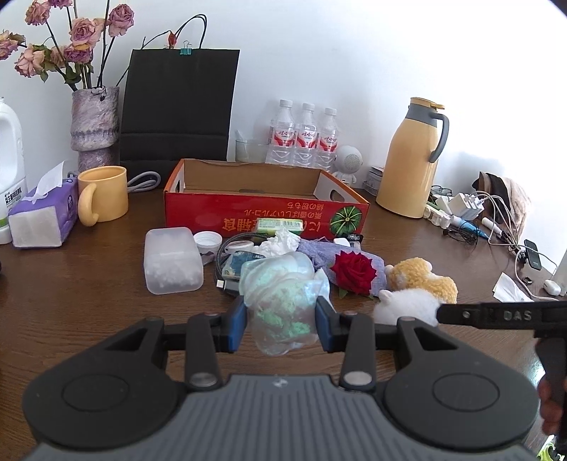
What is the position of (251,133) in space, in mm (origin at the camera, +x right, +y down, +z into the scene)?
(-79, -281, 673)

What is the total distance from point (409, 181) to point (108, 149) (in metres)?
0.749

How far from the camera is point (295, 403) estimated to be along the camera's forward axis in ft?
0.169

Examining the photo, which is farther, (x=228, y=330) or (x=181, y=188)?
(x=181, y=188)

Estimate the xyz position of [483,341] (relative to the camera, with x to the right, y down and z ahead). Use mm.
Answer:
(272, 140, 259)

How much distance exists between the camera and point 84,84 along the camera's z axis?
0.395m

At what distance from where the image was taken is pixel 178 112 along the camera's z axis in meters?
0.503

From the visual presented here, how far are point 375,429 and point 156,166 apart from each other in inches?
24.41

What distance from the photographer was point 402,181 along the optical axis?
61.6 centimetres

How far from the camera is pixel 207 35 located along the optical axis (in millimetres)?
510

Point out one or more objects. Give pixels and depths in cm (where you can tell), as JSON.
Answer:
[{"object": "red cardboard box", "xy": [265, 209], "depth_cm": 39.5}, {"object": "red rose", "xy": [354, 271], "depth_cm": 31.1}, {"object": "yellow mug", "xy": [104, 193], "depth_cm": 36.3}, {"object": "translucent tub", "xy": [171, 261], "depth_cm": 26.6}, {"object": "yellow jug", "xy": [411, 160], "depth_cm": 58.7}, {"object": "crumpled clear plastic bag", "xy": [283, 284]}]

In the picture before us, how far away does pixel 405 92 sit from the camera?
70.4 cm

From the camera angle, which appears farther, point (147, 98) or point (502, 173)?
point (502, 173)

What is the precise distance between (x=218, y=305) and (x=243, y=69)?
0.593 m

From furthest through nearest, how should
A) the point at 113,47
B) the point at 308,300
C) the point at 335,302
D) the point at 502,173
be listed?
1. the point at 502,173
2. the point at 113,47
3. the point at 335,302
4. the point at 308,300

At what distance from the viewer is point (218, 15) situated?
0.486 m

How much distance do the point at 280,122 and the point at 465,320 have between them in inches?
23.99

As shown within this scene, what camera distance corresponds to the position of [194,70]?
0.470 m
